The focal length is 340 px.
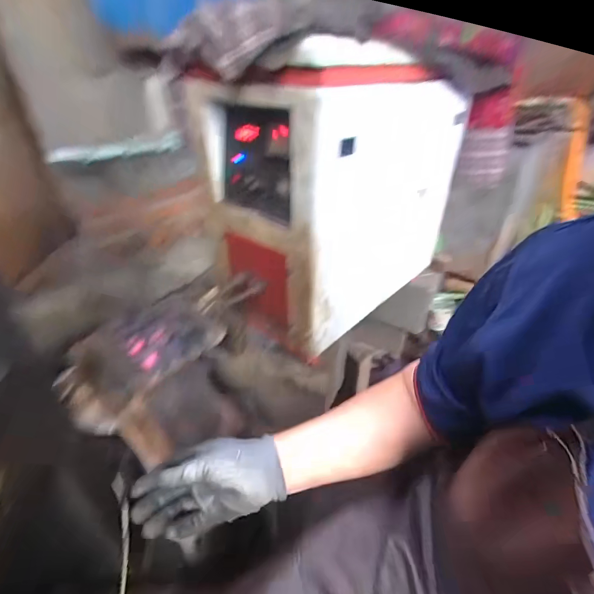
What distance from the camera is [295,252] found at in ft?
1.966

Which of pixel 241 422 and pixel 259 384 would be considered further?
pixel 259 384

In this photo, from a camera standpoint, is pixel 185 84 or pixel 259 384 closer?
pixel 185 84

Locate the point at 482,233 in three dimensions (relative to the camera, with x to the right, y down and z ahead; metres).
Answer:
(0.897, -0.308, 1.627)

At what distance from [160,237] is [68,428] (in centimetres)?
67.4

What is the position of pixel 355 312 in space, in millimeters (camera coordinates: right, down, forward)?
(141, 37, 809)

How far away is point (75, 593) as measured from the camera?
647 mm

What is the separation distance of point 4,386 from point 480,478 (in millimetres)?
823

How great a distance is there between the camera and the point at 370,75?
0.524m

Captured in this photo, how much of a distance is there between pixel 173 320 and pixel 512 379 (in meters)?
0.543

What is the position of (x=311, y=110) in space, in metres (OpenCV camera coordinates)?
(0.019, -0.247, 0.444)

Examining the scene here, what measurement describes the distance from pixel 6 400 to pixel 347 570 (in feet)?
2.312

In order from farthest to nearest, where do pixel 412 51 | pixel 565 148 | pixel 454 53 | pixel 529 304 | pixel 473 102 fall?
pixel 565 148 > pixel 473 102 > pixel 454 53 > pixel 412 51 > pixel 529 304

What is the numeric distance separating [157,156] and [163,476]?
1.010m

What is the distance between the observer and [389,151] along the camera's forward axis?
673mm

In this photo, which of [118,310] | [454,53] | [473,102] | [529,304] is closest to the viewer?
[529,304]

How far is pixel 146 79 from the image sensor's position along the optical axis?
1.131 m

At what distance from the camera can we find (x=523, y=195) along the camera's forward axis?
164.9 cm

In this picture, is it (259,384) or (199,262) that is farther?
(199,262)

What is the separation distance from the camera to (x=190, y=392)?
0.609 metres

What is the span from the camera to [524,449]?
0.210m

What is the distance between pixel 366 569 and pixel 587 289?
339 mm

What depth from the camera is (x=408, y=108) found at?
0.647m
